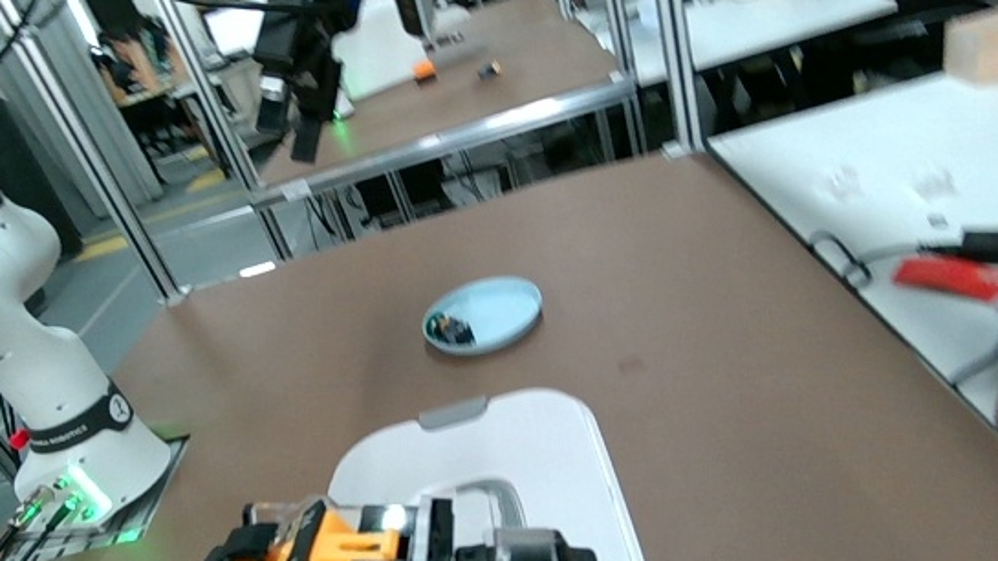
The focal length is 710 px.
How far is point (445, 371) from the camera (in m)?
1.003
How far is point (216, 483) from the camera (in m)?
0.939
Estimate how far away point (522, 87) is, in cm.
223.0
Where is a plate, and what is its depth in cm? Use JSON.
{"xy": [497, 308], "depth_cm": 107.9}
